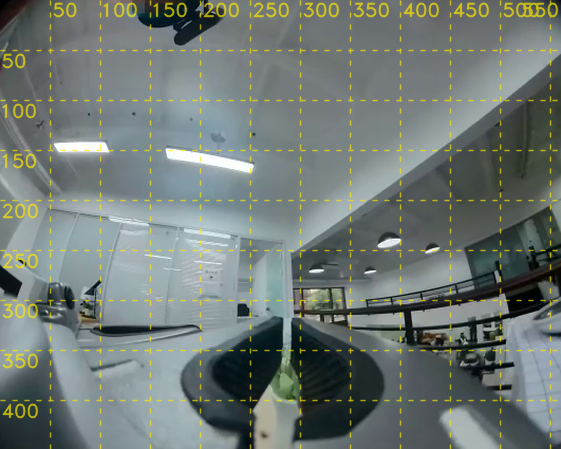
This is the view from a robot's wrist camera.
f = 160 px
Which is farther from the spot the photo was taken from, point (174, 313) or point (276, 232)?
Of point (174, 313) and point (276, 232), the one with the larger depth is point (276, 232).
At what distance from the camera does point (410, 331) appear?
By my estimate, point (410, 331) is 1.01 m from the camera.
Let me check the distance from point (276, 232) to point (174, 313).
The straight-line distance between point (276, 232) and point (174, 313) is 2.45 m.
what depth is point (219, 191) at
Point (219, 191) sits 3.43 m from the camera.
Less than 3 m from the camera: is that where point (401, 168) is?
yep
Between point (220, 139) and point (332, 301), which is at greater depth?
Of the two, point (220, 139) and point (332, 301), the farther is point (332, 301).
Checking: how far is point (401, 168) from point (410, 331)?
A straight line from point (401, 168) to point (410, 331) would be 1.61 m long.
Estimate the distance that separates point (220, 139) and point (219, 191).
Point (220, 139) and point (219, 191) sit about 1.80 m from each other.
